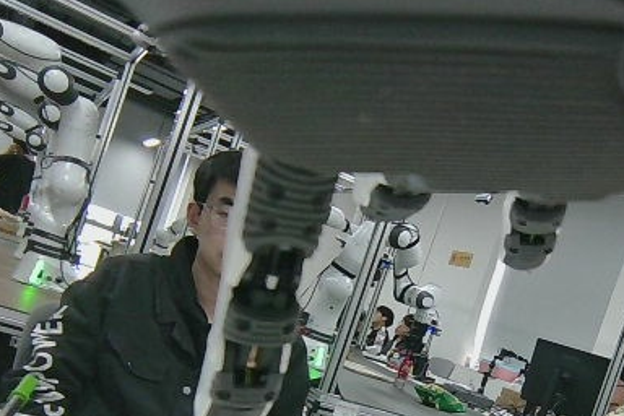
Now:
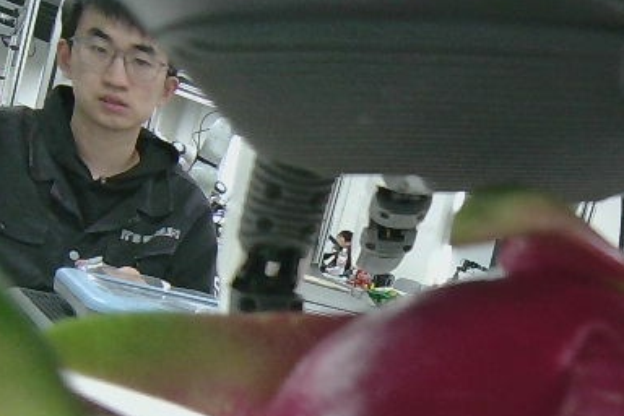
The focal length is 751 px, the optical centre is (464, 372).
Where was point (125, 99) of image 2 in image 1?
hidden
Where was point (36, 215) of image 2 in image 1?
[158, 354]
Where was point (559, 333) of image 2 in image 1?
out of view
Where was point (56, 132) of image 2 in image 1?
[179, 278]
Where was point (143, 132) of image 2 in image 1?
hidden
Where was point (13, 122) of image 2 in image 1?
[144, 270]
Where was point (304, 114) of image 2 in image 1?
on the gripper
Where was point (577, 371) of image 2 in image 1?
out of view
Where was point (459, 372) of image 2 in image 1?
out of view
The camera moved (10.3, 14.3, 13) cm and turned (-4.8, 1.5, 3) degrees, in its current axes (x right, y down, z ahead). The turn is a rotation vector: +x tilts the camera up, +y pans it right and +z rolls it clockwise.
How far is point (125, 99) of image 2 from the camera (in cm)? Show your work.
Match in image 1: hidden, so can't triangulate
Estimated depth ~ 128.2 cm
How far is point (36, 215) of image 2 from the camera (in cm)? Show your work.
Match in image 1: (158, 354)
Lens distortion: small
With the camera's turn undone = (158, 354) rotated by (4.8, -1.5, -3) degrees = (131, 307)
Parallax in x = 131 - 36 = 95 px
Pixels from centre = 131 - 464 = -333 px
Depth = (focal length * move right - pixels from centre * move ahead) / parallax = (751 * 10.3 - (-333) * 13) / 95 = (7735.3 - (-4329)) / 95 = 12064.3 / 95 = 127.0 cm
